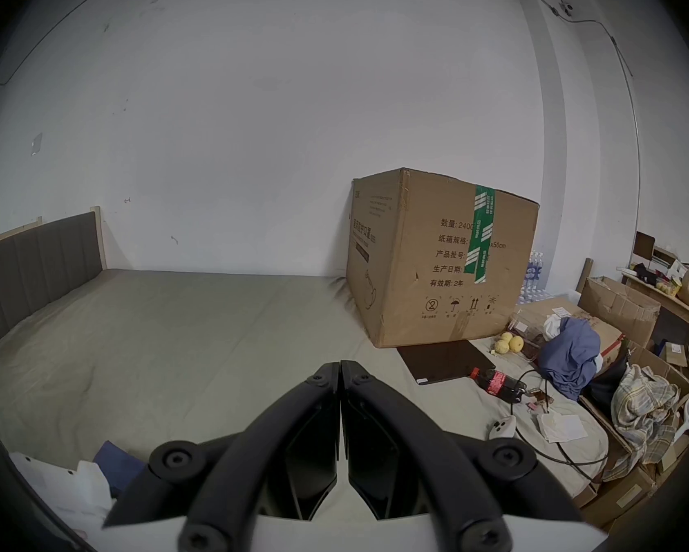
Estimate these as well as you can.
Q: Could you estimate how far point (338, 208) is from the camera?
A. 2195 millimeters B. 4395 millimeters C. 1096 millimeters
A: C.
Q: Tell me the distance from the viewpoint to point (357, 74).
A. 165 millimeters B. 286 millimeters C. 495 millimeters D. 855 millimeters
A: D.
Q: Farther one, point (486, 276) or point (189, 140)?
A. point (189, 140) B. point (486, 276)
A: A.
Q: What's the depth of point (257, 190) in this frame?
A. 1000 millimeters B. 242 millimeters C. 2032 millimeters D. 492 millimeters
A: A.
